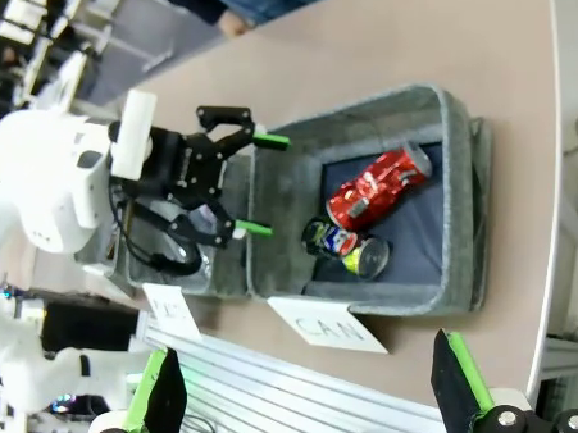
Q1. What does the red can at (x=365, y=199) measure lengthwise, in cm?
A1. 14 centimetres, roughly.

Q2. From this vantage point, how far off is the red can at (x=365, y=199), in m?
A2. It's 0.54 metres away.

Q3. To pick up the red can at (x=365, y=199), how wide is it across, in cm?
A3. Looks like 5 centimetres.

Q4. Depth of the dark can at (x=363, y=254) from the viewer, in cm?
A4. I'd say 54 centimetres.

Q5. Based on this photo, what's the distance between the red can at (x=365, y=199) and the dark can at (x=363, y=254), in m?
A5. I'd say 0.06 metres.

